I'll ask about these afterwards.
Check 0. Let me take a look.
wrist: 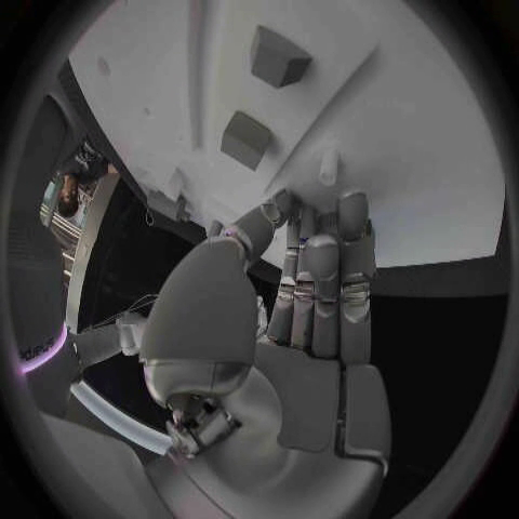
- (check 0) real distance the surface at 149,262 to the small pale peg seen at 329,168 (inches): 45.0
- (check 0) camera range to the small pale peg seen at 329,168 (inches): 2.7
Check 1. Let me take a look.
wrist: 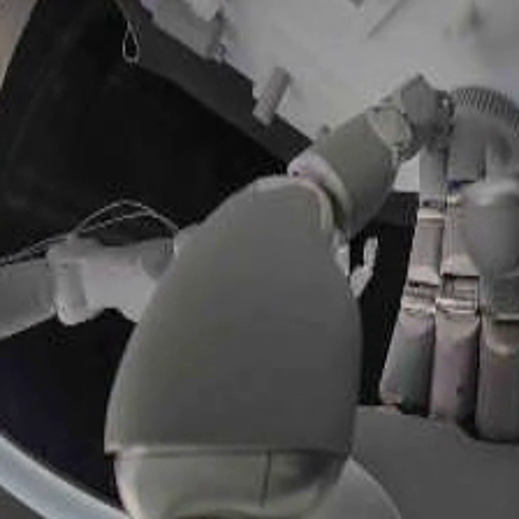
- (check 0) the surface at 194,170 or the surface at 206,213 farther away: surface at 206,213
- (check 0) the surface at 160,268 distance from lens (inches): 35.2
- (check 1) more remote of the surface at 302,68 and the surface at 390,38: surface at 302,68
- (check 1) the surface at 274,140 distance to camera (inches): 22.1
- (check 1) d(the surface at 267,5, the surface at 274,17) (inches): 0.4
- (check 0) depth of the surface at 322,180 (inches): 2.8
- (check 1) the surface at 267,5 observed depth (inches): 7.6
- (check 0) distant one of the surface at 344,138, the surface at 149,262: surface at 149,262
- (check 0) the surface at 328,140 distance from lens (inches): 2.6
